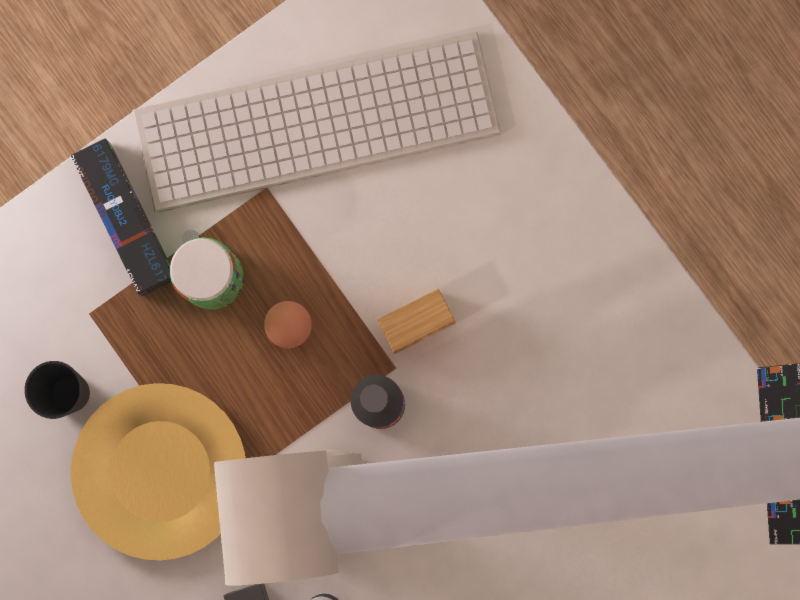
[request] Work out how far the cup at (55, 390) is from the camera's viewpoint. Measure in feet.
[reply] roughly 8.0 feet
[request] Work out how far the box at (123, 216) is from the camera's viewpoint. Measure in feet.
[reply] roughly 7.9 feet
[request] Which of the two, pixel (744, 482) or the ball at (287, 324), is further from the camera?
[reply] the ball at (287, 324)
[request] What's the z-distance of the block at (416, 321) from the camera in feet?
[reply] roughly 7.8 feet
